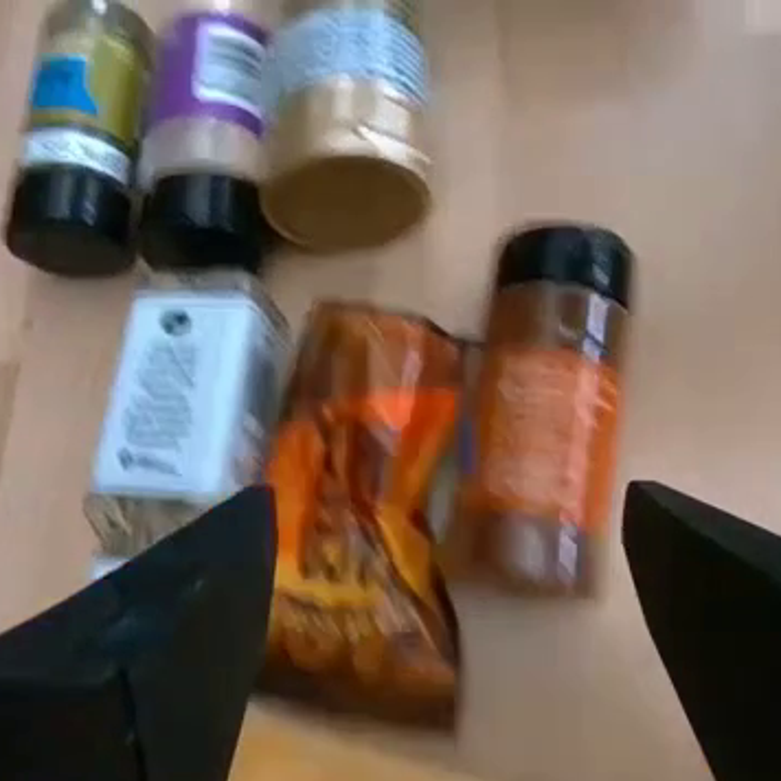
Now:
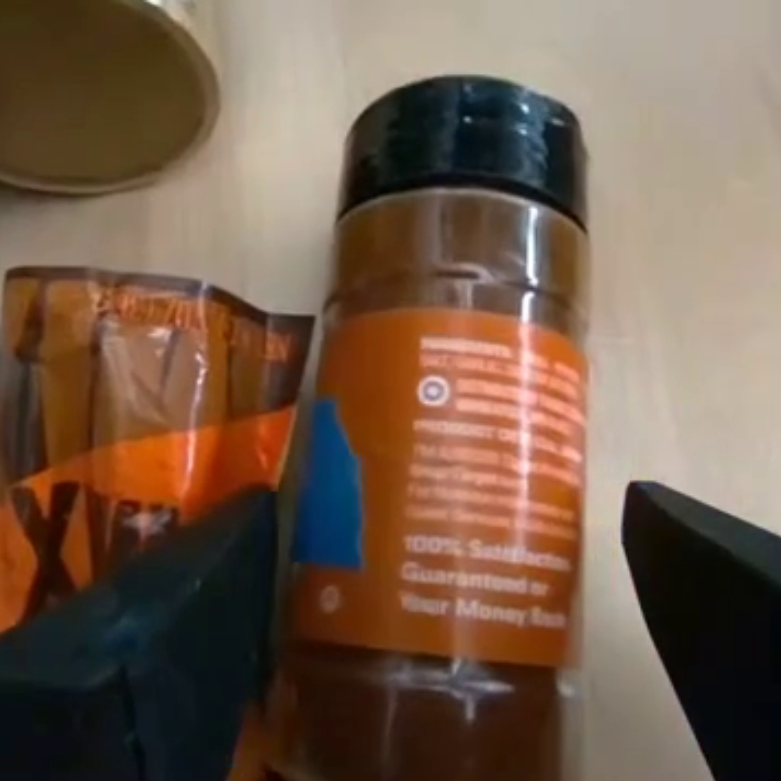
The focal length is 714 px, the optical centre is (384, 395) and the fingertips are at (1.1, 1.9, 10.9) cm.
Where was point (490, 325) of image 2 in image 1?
[568, 358]
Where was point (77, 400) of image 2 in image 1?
[354, 372]
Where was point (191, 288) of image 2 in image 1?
[416, 320]
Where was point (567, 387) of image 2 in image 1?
[607, 394]
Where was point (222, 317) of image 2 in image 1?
[428, 335]
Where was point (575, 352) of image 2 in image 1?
[616, 375]
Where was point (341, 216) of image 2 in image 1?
[494, 284]
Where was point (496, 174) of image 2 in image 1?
[584, 279]
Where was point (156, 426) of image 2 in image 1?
[392, 389]
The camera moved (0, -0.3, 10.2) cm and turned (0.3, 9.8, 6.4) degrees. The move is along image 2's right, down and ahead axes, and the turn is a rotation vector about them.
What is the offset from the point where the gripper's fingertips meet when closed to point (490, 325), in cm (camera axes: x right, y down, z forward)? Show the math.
Match in image 1: (568, 358)
Lens distortion: small
Without the rotation = (568, 358) rotated by (-0.3, -9.8, -6.4) degrees = (437, 350)
Parallax in x = 437 - 490 = -53 px
Pixels from centre = 437 - 384 = 53 px
Depth = (focal length × move right - pixels from centre × move ahead) / parallax = (714 × 0 - 53 × 10.2) / (-53) = (0 - 540.6) / (-53) = -540.6 / (-53) = 10.2 cm
Right of the camera = (x - centre x) × depth / focal length = (490 - 384) × 10.2 / 714 = 1.5 cm
Down from the camera = (y - centre y) × depth / focal length = (325 - 395) × 10.2 / 714 = -1.0 cm
Offset = (right, down, depth) - fingertips = (1.5, -1.0, 10.2) - (1.1, 1.9, 10.9) = (0.4, -2.9, -0.7) cm
Between the fingers? no
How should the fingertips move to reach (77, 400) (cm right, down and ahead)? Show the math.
Match in image 1: (354, 372)
Lens distortion: small
Without the rotation = (354, 372) rotated by (-0.3, -9.8, -6.4) degrees = (228, 386)
Parallax in x = 228 - 77 = 151 px
Pixels from centre = 228 - 384 = -156 px
Depth = (focal length × move right - pixels from centre × move ahead) / parallax = (714 × 0 - (-156) × 10.2) / 151 = (0 - (-1591.2)) / 151 = 1591.2 / 151 = 10.5 cm
Right of the camera = (x - centre x) × depth / focal length = (77 - 384) × 10.5 / 714 = -4.5 cm
Down from the camera = (y - centre y) × depth / focal length = (400 - 395) × 10.5 / 714 = 0.1 cm
Offset = (right, down, depth) - fingertips = (-4.5, 0.1, 10.5) - (1.1, 1.9, 10.9) = (-5.6, -1.8, -0.4) cm
Between the fingers? no
